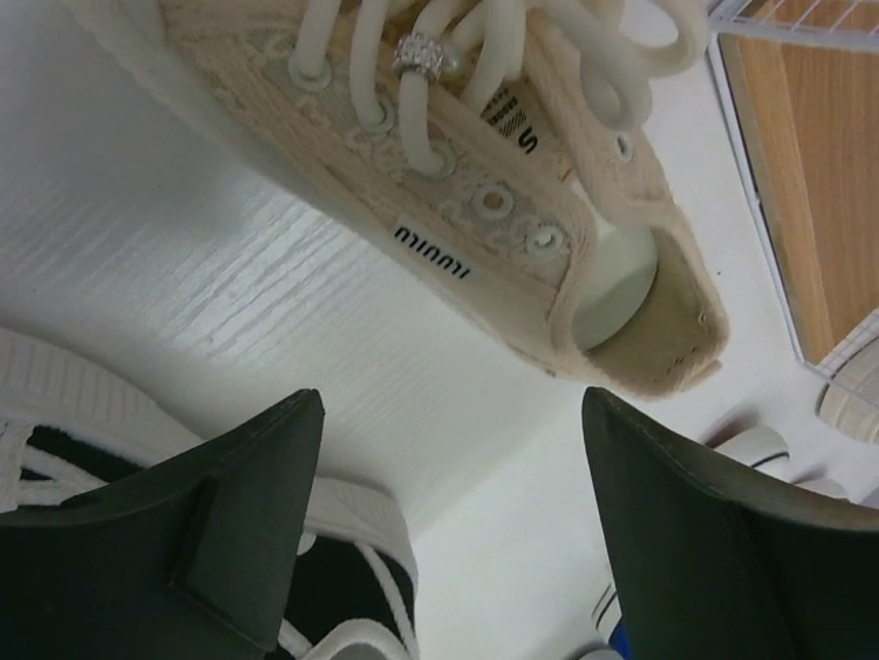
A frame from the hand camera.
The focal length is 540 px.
From the camera's view, is it false that the white sole at (50, 385) is to the right of the gripper?
yes
In a list sorted by decreasing x-coordinate, would an object exactly at the image centre come before or after the white sole at (50, 385)?
before
If the gripper were lined up over the beige shoe at (469, 198) but meant to reach the black-and-white sneaker at (80, 429), which way should it shift in the image, left or right?
left
If the black-and-white sneaker at (80, 429) drifted to the right in the image and the beige shoe at (469, 198) didn't move, would the two get closer horizontally?
yes
